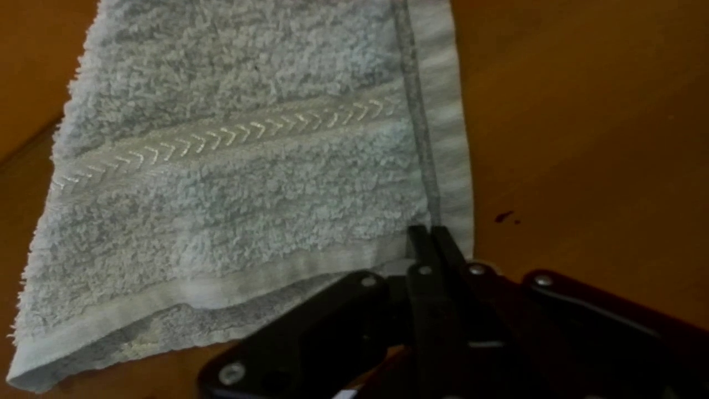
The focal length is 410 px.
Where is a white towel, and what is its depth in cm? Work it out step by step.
Position in the image: (239, 183)
Edge pixels: (47, 196), (472, 196)
Apparent size = 472 - 47 = 425 px
True size ≈ 17.0 cm
Distance = focal length · true size / apparent size = 410 · 17.0 / 425 = 16.4 cm
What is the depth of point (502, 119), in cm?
16.0
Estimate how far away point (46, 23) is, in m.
0.14
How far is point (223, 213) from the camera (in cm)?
16.7
